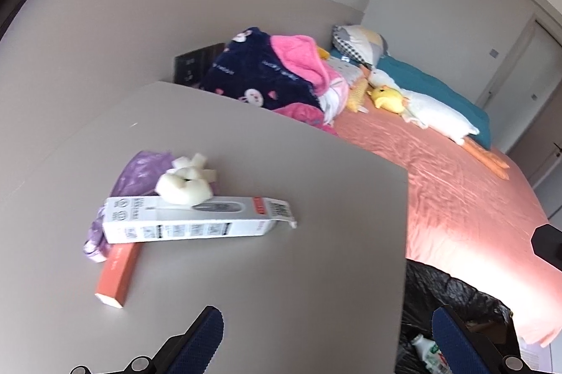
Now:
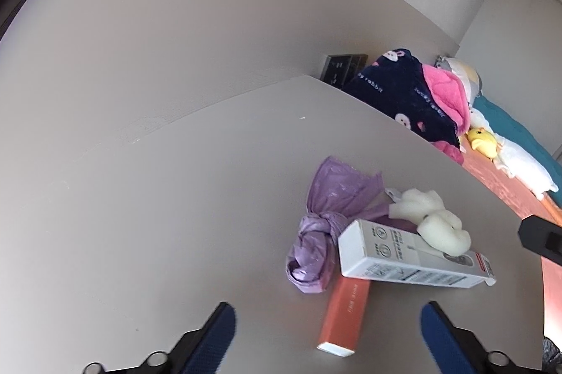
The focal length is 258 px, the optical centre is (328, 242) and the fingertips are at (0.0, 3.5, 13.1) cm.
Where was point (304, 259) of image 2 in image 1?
[90, 237]
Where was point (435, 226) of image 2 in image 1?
[163, 183]
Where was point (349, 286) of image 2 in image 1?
[116, 250]
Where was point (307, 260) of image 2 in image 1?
[90, 237]
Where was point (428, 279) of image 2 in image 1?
[186, 232]
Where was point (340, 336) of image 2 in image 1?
[104, 289]
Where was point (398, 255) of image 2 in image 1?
[134, 216]
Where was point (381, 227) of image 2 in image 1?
[126, 198]
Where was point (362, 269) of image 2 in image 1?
[116, 235]
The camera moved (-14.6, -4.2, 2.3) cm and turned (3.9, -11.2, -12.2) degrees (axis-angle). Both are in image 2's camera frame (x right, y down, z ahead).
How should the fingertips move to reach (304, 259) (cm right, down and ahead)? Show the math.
Match in image 1: (90, 237)
Lens distortion: too large to triangulate
Depth by eye: about 15.6 cm
Right of the camera = (x - centre x) * depth / focal length = (304 - 328) * 15.6 / 258 = -1.5 cm
Down from the camera = (y - centre y) * depth / focal length = (259 - 242) * 15.6 / 258 = 1.0 cm
Offset = (right, down, depth) - fingertips = (-1.5, 1.0, 15.6) - (0.0, 3.5, 13.1) = (-1.5, -2.5, 2.5) cm
Between the fingers? no
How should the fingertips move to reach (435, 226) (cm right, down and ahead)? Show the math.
Match in image 1: (163, 183)
Lens distortion: too large to triangulate
Depth by eye: about 15.4 cm
Right of the camera: about 6.8 cm
Down from the camera: about -1.1 cm
Offset = (right, down, depth) - fingertips = (6.8, -1.1, 15.4) - (0.0, 3.5, 13.1) = (6.8, -4.6, 2.3) cm
Between the fingers? no
